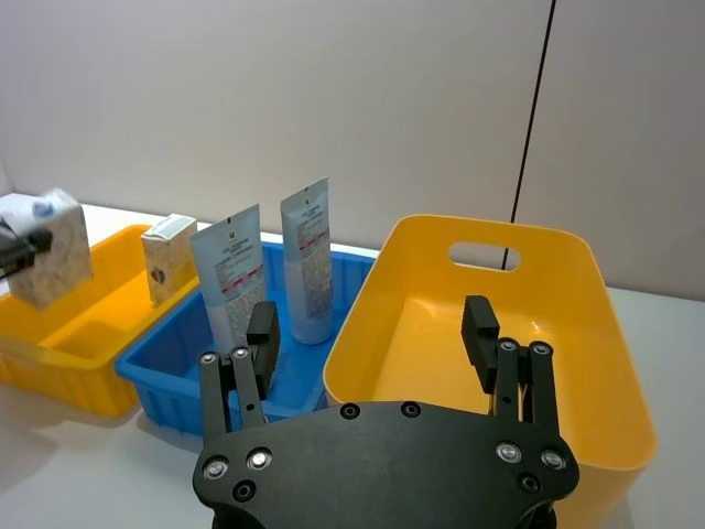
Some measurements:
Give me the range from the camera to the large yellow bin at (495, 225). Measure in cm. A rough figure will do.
I'd say 39cm.
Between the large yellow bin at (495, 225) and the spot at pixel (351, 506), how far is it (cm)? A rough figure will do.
About 33cm.
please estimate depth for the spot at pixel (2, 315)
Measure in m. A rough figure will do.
0.43m, roughly.
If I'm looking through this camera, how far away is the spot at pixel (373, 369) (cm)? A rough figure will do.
It's roughly 35cm from the lens.
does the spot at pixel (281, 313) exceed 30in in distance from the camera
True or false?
false
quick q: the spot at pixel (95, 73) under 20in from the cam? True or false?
false
